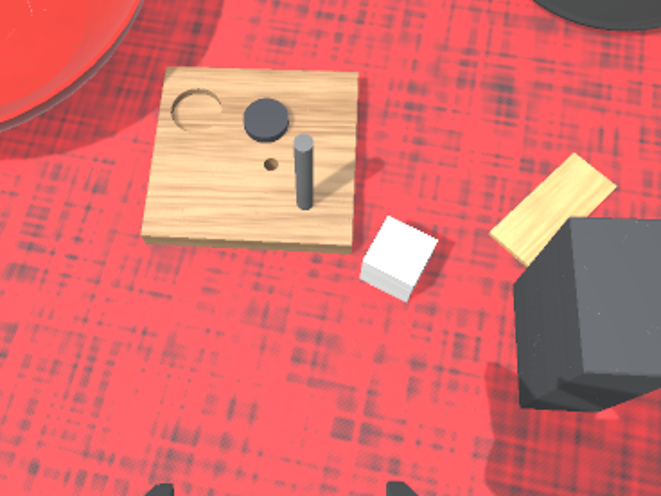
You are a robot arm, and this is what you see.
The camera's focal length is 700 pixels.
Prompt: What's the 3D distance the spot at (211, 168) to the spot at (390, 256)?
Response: approximately 11 cm

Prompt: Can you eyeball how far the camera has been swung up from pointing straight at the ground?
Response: approximately 22 deg

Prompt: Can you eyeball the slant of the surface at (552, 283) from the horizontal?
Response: approximately 90 deg

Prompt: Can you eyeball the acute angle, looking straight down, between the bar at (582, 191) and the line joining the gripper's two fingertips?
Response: approximately 42 deg

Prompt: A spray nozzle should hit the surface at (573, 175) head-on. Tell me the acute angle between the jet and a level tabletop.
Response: approximately 90 deg

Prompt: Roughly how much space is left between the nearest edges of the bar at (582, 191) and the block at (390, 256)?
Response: approximately 4 cm

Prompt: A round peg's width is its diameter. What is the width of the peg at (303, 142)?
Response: approximately 1 cm

